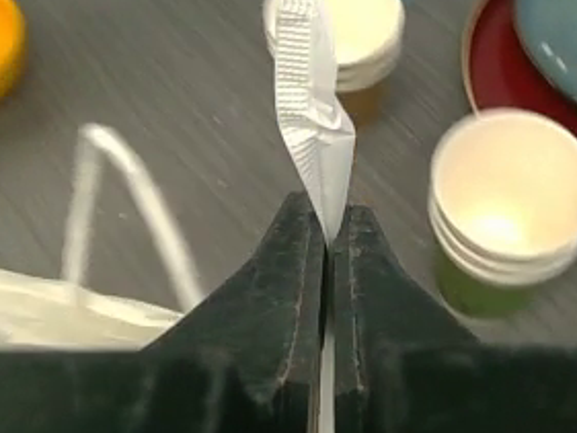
Query: Say whether point (x=138, y=323) sits closer to the lens than point (x=413, y=103) does. Format: JSON
Result: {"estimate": true}
Query: How far back from the lens is point (x=432, y=97)? (in mm) Format: JSON
Result: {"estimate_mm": 617}
Query: If I'm looking through this camera, how far away is point (x=165, y=181)? (in mm) Format: JSON
Result: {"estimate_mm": 596}
Query: Say how much deeper point (x=144, y=93) sits than point (x=436, y=280). (in mm) Format: JSON
Result: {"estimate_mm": 109}
Query: How far into the scene is point (x=99, y=165), counting from the camera? (in mm) Format: JSON
Result: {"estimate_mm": 607}
Query: Report the point-to-point distance between point (x=99, y=165) and point (x=138, y=323). (in mm) Format: JSON
Result: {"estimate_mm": 351}
